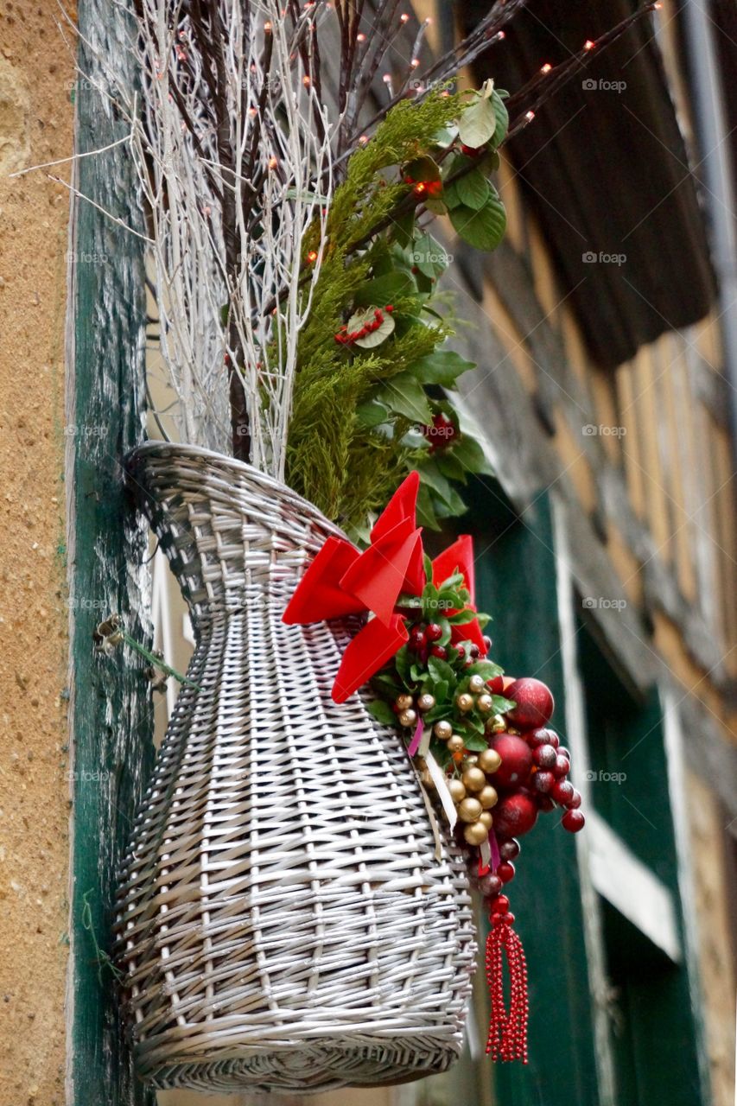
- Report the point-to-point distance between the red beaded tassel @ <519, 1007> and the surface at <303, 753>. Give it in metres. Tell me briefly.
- It comes to 0.23 metres.
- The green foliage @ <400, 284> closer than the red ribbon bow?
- No.
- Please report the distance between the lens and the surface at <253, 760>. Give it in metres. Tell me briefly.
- Close to 1.36 metres.
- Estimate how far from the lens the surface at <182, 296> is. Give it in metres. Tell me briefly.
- Roughly 1.53 metres from the viewpoint.
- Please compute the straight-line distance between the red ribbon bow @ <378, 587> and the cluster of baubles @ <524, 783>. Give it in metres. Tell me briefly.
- Best guess: 0.17 metres.
